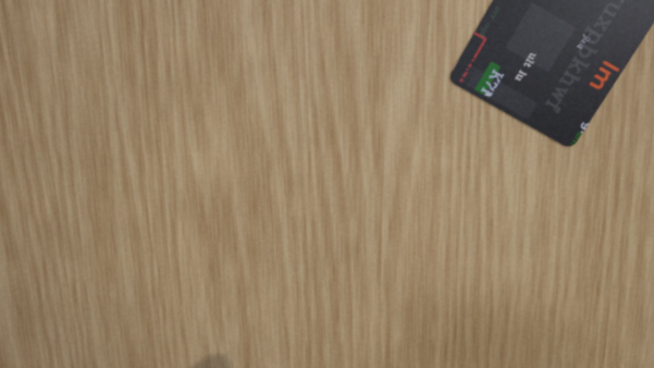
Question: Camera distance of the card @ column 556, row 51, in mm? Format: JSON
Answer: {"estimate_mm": 172}

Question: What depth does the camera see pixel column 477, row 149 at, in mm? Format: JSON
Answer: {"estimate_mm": 181}

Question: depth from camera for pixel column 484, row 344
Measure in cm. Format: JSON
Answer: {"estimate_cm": 19.6}

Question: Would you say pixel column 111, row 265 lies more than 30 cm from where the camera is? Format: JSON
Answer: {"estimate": false}

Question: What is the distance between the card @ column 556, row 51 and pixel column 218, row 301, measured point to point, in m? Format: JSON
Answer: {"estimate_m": 0.162}

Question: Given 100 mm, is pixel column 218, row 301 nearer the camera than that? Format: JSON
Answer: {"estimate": false}

